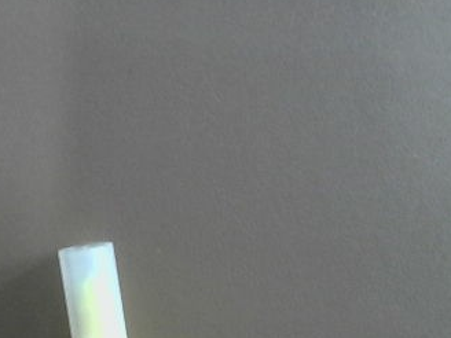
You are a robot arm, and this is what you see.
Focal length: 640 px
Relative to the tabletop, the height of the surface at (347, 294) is 0.000 metres.
